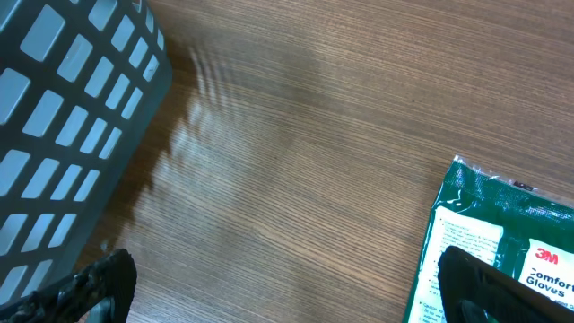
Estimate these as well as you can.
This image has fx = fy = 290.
i need the depth for the spot at pixel (381, 55)
A) 50 cm B) 17 cm C) 85 cm D) 29 cm
-> D) 29 cm
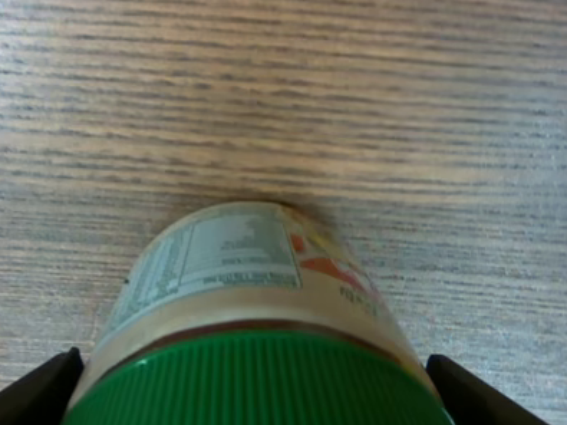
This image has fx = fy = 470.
i need the depth for the spot at pixel (468, 230)
A) 20 cm B) 49 cm C) 32 cm D) 13 cm
-> D) 13 cm
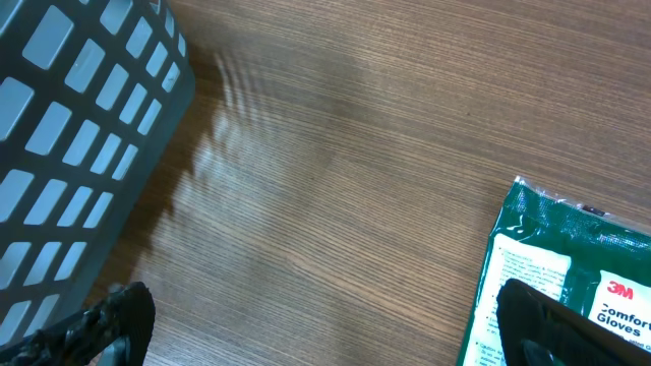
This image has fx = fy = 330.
i need the depth for the spot at pixel (92, 193)
A) 87 cm B) 21 cm C) 54 cm D) 34 cm
-> B) 21 cm
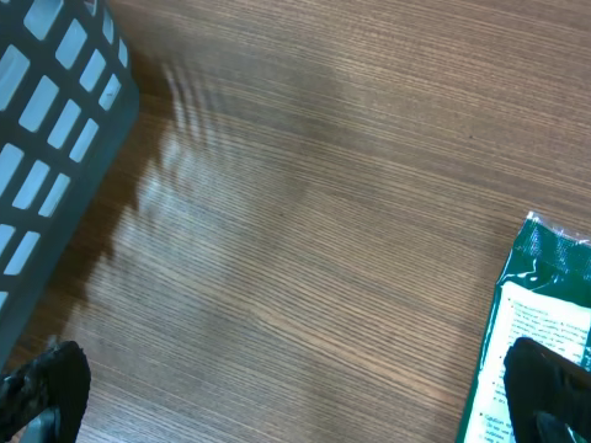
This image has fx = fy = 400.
i need the depth for the spot at pixel (99, 185)
A) 47 cm B) 29 cm
-> B) 29 cm
